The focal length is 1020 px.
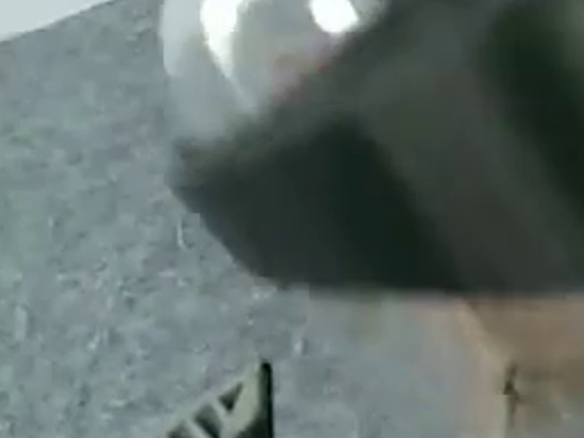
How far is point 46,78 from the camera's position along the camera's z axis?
0.405 meters

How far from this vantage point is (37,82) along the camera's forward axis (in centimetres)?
40.4

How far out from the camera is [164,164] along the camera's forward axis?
35.2cm

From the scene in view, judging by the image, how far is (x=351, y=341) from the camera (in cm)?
28.5

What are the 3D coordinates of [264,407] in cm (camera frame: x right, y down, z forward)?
(-0.3, 2.2, 12.1)

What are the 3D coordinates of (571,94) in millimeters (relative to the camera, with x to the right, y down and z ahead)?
(21, -10, 77)

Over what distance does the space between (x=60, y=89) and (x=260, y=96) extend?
0.303 metres

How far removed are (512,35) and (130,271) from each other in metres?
0.257

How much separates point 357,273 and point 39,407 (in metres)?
0.217

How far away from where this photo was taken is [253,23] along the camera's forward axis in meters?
0.108

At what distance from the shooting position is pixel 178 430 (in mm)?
112

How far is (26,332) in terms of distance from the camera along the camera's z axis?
316mm

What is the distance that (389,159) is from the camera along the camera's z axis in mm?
89

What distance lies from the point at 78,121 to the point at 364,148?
0.998 feet

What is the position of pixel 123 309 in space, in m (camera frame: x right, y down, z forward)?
(-0.050, 0.027, 0.313)

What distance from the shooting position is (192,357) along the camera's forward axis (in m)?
0.295
